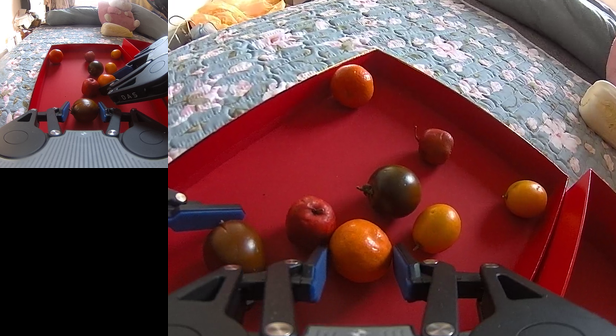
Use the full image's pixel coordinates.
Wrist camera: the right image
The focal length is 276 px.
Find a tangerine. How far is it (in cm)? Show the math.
Position in the image: (360, 250)
Edge pixels: (360, 219), (360, 283)
Apparent size = 283 − 219 = 64 px
Real size ≈ 3.5 cm
Depth = focal length × real size / apparent size = 276 × 3.5 / 64 = 15.1 cm
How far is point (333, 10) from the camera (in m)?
0.41
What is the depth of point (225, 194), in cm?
20.0
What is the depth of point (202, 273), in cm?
16.2
